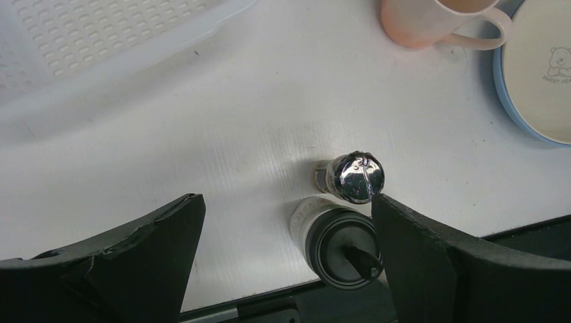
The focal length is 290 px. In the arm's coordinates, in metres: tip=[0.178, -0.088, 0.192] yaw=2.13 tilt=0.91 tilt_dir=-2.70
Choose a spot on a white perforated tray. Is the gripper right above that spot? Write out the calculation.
White perforated tray: at (76, 43)
Where the gripper would land: (265, 183)
Error right in the picture ≈ -0.193 m
Error up in the picture ≈ 0.143 m
Picture right, in the arm's axes = (cos(yaw), sin(yaw)) = (cos(2.13), sin(2.13)) = (-0.531, 0.848)
Picture up, in the arm's axes = (-sin(yaw), cos(yaw)) = (-0.848, -0.531)
Move = error right · picture right + error up · picture up = -0.193 · (-0.531, 0.848) + 0.143 · (-0.848, -0.531) = (-0.019, -0.240) m
Target = tip + move = (0.178, -0.088) + (-0.019, -0.240) = (0.159, -0.328) m
Length of the move = √((-0.019)² + (-0.240)²) = 0.241 m
Lined up (within 0.02 m)? 0.241 ≥ 0.02, so no
